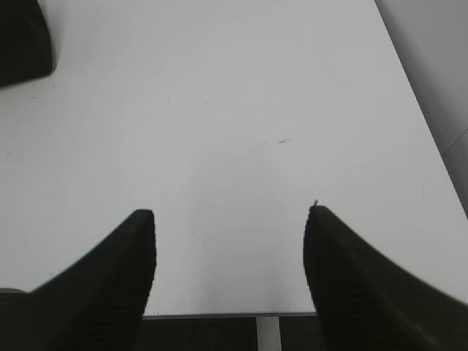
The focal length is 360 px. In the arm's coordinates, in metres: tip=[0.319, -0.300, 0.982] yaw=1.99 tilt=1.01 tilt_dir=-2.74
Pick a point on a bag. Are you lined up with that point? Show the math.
Bag: pixel (22, 40)
Spot straight below the gripper: (219, 331)
Error right in the picture ≈ -0.222 m
Error up in the picture ≈ 0.291 m
Picture right, in the arm's axes = (cos(yaw), sin(yaw)) = (cos(1.99), sin(1.99)) = (-0.407, 0.913)
Picture up, in the arm's axes = (-sin(yaw), cos(yaw)) = (-0.913, -0.407)
Move = error right · picture right + error up · picture up = -0.222 · (-0.407, 0.913) + 0.291 · (-0.913, -0.407) = (-0.175, -0.321) m
Target = tip + move = (0.319, -0.300) + (-0.175, -0.321) = (0.144, -0.621) m
Length of the move = √((-0.175)² + (-0.321)²) = 0.366 m
Lined up (within 0.02 m)? 0.366 ≥ 0.02, so no
